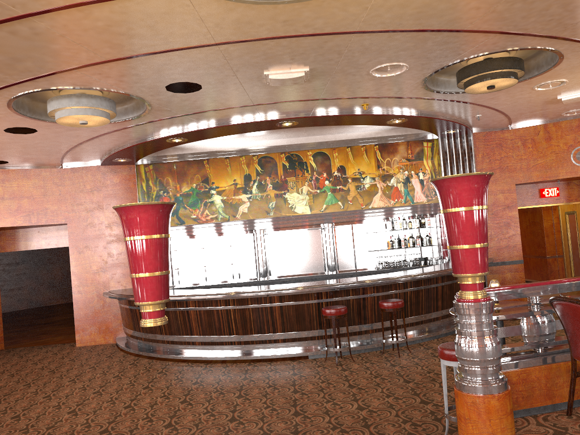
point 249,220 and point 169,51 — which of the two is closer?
point 169,51

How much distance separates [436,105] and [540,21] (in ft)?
9.65

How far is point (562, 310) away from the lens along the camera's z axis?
10.6 ft

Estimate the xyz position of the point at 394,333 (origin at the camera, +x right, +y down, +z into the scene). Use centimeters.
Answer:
(160, 167, 768)

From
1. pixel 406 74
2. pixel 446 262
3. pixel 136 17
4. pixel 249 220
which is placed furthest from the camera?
pixel 249 220

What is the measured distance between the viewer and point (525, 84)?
23.0ft

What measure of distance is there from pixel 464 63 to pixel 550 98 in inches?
94.5

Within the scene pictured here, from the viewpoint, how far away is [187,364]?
755cm

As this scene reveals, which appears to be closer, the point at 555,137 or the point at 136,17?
the point at 136,17

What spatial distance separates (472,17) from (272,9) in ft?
6.18

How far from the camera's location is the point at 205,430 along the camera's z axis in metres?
4.76

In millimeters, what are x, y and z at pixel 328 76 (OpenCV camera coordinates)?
(451, -1743, 5927)

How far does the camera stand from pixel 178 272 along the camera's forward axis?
34.4 ft

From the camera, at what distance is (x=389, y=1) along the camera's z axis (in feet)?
13.6

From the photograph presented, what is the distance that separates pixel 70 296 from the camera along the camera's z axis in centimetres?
2105

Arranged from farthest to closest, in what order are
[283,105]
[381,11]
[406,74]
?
[283,105] → [406,74] → [381,11]

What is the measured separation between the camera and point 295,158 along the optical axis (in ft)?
34.0

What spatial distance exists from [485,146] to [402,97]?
12.4ft

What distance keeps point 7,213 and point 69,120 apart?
4.40 meters

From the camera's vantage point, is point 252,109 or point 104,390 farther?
point 252,109

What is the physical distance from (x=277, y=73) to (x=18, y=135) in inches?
168

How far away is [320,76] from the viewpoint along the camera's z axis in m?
5.90

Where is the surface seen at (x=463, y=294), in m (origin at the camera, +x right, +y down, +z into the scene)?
(1.06, 0.43, 3.08)
